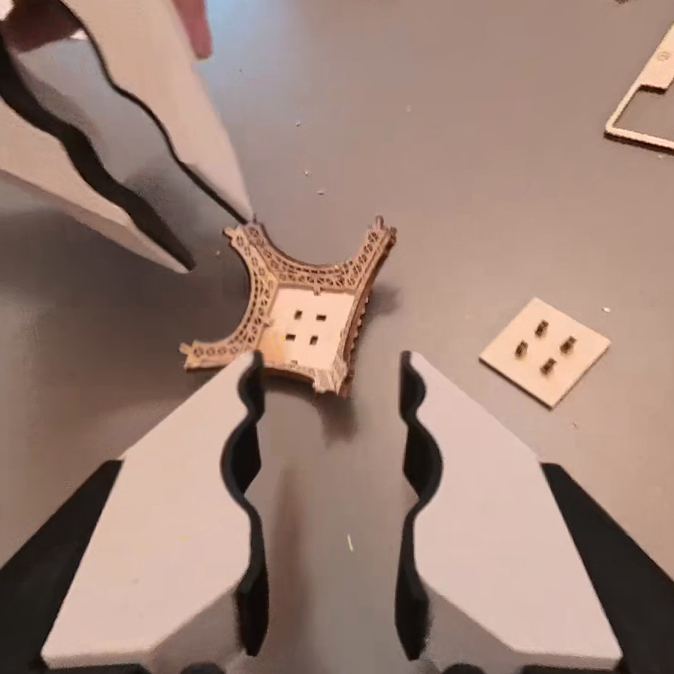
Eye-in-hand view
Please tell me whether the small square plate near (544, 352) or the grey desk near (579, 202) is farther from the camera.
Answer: the grey desk
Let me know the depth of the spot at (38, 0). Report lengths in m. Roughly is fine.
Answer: 0.19 m
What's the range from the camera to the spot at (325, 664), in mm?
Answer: 156 mm
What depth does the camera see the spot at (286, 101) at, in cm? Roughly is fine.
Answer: 30 cm
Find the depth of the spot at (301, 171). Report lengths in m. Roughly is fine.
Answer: 0.27 m
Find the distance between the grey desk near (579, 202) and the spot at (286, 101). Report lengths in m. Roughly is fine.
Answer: 0.17 m
